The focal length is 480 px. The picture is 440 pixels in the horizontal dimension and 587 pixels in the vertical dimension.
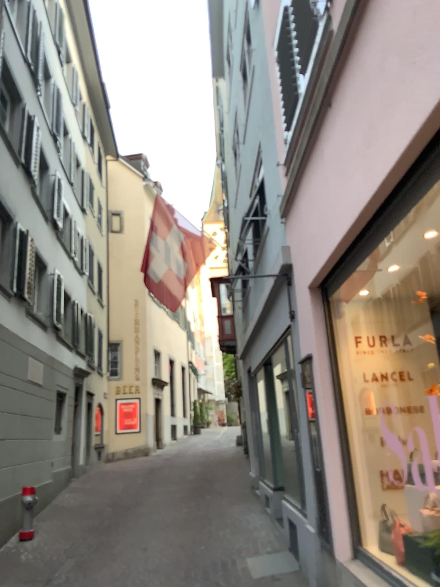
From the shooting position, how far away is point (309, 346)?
419 cm

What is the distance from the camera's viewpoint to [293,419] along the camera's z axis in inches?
194

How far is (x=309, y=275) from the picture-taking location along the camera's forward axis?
3881mm

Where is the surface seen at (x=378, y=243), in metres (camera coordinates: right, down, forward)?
(0.97, -0.30, 2.97)

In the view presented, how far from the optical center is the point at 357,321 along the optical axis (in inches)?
164

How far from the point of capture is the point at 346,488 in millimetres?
3736

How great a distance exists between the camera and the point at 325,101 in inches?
131

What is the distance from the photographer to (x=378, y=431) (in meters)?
3.86

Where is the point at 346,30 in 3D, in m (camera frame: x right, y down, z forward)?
(0.72, -1.51, 2.77)

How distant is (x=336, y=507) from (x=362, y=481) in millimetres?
301

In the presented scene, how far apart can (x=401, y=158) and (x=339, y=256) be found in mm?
1289

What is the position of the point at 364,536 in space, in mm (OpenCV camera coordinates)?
(1104, 1881, 3699)

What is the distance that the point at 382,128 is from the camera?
7.79 ft

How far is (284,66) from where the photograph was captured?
13.5 ft

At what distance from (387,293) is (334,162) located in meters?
1.36
